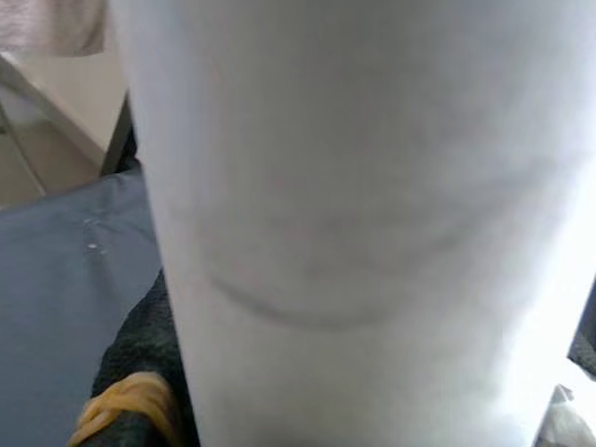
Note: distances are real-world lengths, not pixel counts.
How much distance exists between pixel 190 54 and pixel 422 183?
2.5 cm

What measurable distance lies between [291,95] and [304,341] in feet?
0.088

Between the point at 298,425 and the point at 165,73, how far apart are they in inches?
1.72

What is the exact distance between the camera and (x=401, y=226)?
0.046 meters

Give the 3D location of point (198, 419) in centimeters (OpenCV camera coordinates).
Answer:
(-1.3, 2.6, 6.2)

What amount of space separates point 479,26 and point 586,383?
0.050 meters

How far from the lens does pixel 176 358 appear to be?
0.205 feet

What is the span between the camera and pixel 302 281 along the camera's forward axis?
0.049 metres

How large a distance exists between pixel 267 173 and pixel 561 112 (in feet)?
0.091

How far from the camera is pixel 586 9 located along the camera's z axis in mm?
39

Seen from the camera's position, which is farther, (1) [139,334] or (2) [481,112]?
(1) [139,334]

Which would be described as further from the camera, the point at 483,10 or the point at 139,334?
the point at 139,334

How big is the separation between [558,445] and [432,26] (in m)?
0.056

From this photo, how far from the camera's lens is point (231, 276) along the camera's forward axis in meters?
0.051

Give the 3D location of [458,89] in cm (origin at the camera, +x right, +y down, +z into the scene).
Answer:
(1.4, -1.2, 4.0)

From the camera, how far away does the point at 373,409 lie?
0.055m

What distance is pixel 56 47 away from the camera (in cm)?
68.2

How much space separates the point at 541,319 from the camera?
0.055m

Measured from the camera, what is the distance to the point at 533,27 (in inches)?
1.52

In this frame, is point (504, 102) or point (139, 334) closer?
point (504, 102)

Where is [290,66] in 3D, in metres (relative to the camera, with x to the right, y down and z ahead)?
(-0.001, -0.014, 0.040)
